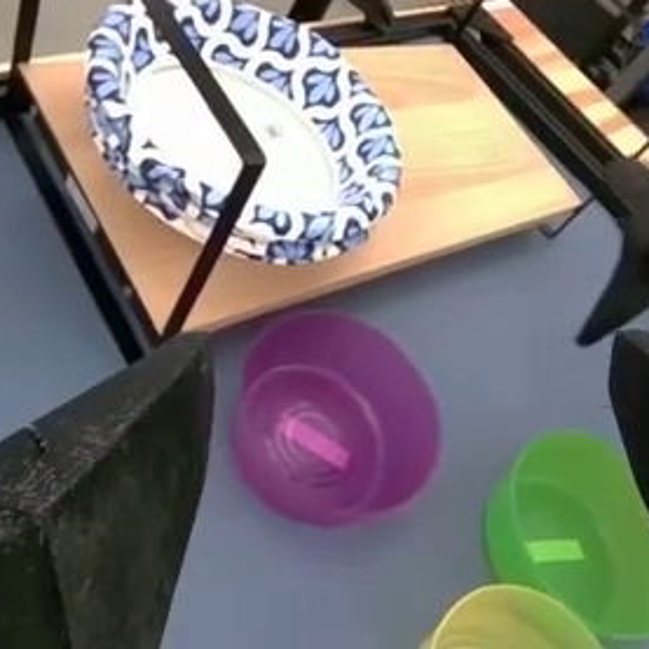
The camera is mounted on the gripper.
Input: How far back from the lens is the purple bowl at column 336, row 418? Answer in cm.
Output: The purple bowl at column 336, row 418 sits about 45.0 centimeters away.
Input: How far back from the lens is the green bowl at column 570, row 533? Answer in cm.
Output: The green bowl at column 570, row 533 sits about 46.8 centimeters away.
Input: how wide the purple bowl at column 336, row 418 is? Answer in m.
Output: Around 0.113 meters, I'd say.
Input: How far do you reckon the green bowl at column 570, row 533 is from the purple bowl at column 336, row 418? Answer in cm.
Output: Approximately 16.4 centimeters.
